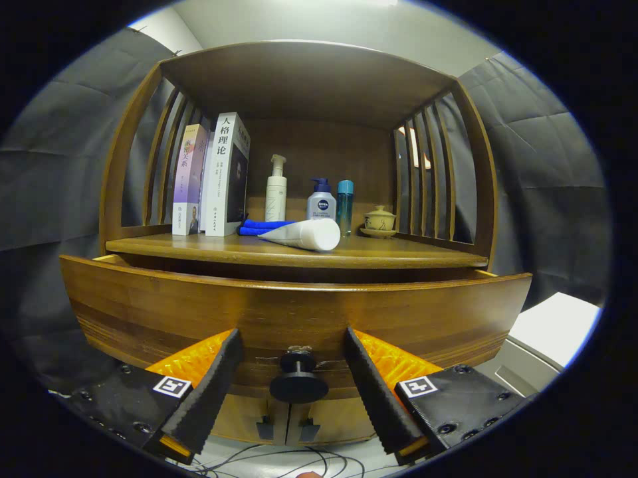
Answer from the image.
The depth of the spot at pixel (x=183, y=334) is 5 inches.
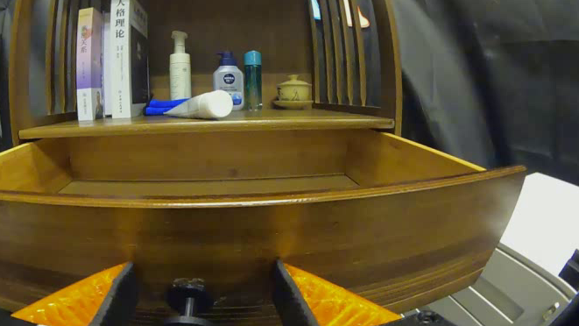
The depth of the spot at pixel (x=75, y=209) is 4 inches.
